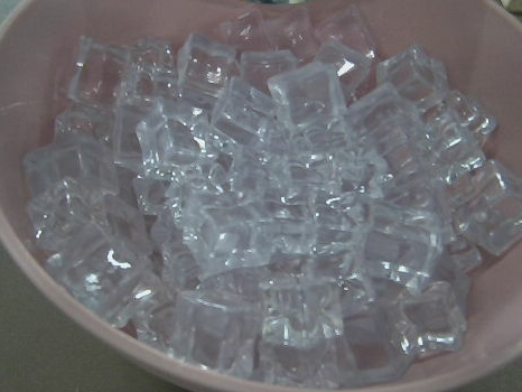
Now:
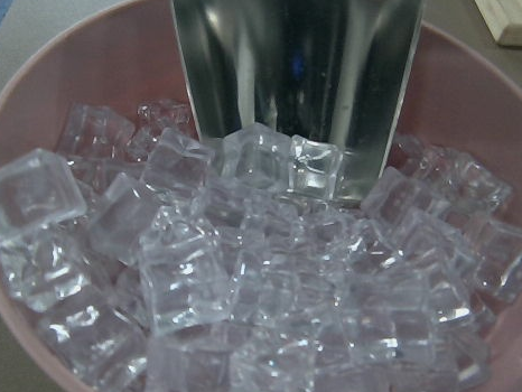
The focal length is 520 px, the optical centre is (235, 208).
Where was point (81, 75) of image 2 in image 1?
[84, 15]
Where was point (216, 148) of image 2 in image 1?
moved
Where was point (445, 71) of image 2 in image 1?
[455, 19]
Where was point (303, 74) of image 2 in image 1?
moved
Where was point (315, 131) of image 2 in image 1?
moved
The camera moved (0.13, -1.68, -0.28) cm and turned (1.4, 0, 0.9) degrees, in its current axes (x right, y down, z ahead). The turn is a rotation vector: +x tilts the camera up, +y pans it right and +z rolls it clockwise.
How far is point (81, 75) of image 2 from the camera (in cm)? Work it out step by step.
In image 1: (84, 15)
Lens distortion: small
With the camera's turn undone = (84, 15) rotated by (-1.4, 0, -0.9) degrees = (82, 32)
Disparity in y = 32 − 75 = -43 px
Pixels from centre = 32 − 208 = -176 px
Depth = (focal length × move down − pixels from centre × move ahead) ÷ disparity = (520 × (-1.68) − (-176) × (-0.28)) ÷ (-43) = (-873.6 − 49.28) ÷ (-43) = -922.88 ÷ (-43) = 21.5 cm
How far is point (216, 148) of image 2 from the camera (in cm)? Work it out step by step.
In image 1: it moved, so can't triangulate
Depth by eye ≈ 22.2 cm
